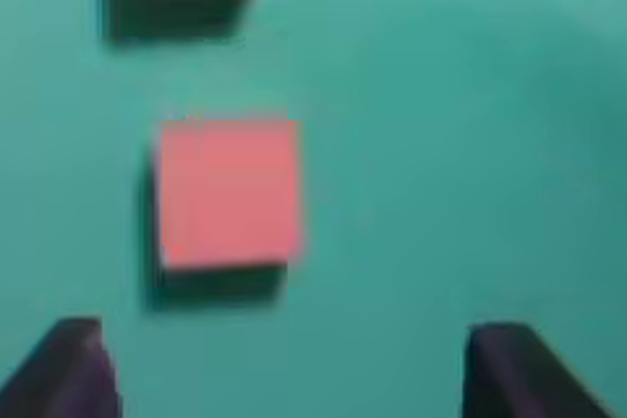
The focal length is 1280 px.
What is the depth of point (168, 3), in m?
0.30
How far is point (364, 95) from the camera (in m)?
0.30
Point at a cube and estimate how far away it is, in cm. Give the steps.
Pixel: (231, 210)
Endpoints: (225, 118), (232, 267)
Size in pixels = √((232 - 225)² + (267 - 118)²) = 149 px
Physical size ≈ 3.2 cm
Depth = focal length · physical size / size in pixels = 1280 · 3.2 / 149 = 27.5 cm
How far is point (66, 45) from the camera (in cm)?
29.5
